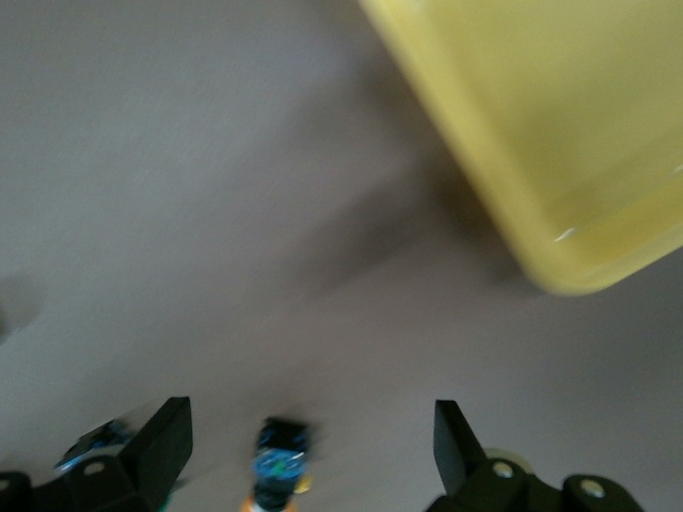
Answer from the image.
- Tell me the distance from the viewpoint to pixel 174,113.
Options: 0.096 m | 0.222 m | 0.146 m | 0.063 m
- 0.222 m
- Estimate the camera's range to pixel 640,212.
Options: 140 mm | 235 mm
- 235 mm
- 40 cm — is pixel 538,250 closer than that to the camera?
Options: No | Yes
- Yes
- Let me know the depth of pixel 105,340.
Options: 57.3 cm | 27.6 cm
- 27.6 cm
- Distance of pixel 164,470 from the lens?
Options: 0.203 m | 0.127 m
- 0.127 m
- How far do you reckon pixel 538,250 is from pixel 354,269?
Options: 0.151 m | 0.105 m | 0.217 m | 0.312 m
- 0.105 m
